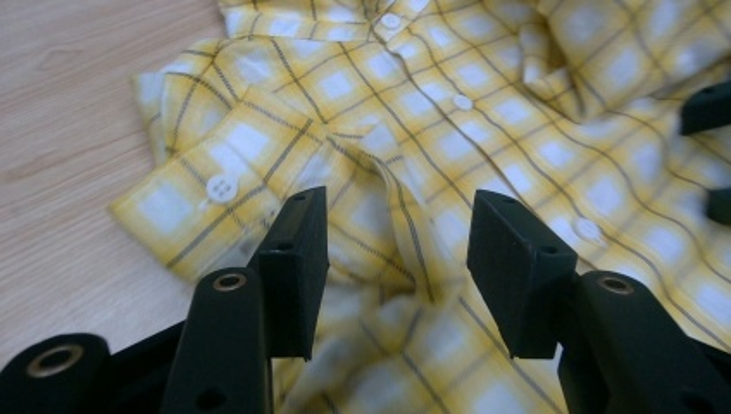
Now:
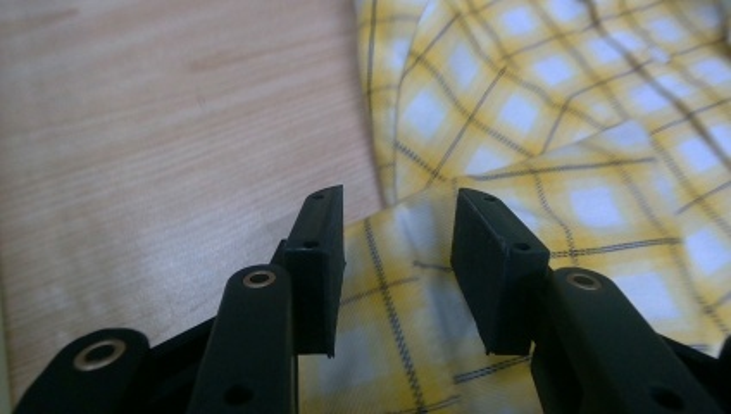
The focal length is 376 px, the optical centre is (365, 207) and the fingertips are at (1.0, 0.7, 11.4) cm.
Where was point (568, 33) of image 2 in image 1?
[383, 90]
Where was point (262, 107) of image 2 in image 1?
[82, 210]
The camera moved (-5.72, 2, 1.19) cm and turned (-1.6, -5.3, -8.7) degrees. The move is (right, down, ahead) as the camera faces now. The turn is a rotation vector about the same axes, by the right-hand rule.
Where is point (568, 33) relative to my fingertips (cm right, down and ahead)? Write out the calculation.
Same point in image 1: (383, 90)
Lens distortion: small
Without the rotation = (383, 90) rotated by (1.6, 5.3, 8.7) degrees = (437, 84)
Disparity in x = 437 - 568 = -131 px
Pixels from centre = 437 - 365 = 72 px
Depth = (focal length * move right - pixels from centre * move ahead) / disparity = (376 * (-5.72) - 72 * 1.19) / (-131) = (-2150.72 - 85.68) / (-131) = -2236.4 / (-131) = 17.1 cm
Right of the camera = (x - centre x) * depth / focal length = (568 - 365) * 17.1 / 376 = 9.2 cm
Down from the camera = (y - centre y) * depth / focal length = (33 - 207) * 17.1 / 376 = -7.9 cm
Offset = (right, down, depth) - fingertips = (9.2, -7.9, 17.1) - (1.0, 0.7, 11.4) = (8.2, -8.6, 5.7) cm
Between the fingers? no
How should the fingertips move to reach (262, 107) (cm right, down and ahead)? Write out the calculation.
Same point in image 1: (82, 210)
Lens distortion: small
Without the rotation = (82, 210) rotated by (1.6, 5.3, 8.7) degrees = (136, 162)
Disparity in x = 136 - 262 = -126 px
Pixels from centre = 136 - 365 = -229 px
Depth = (focal length * move right - pixels from centre * move ahead) / disparity = (376 * (-5.72) - (-229) * 1.19) / (-126) = (-2150.72 - (-272.51)) / (-126) = -1878.21 / (-126) = 14.9 cm
Right of the camera = (x - centre x) * depth / focal length = (262 - 365) * 14.9 / 376 = -4.1 cm
Down from the camera = (y - centre y) * depth / focal length = (107 - 207) * 14.9 / 376 = -4.0 cm
Offset = (right, down, depth) - fingertips = (-4.1, -4.0, 14.9) - (1.0, 0.7, 11.4) = (-5.1, -4.7, 3.5) cm
Between the fingers? no
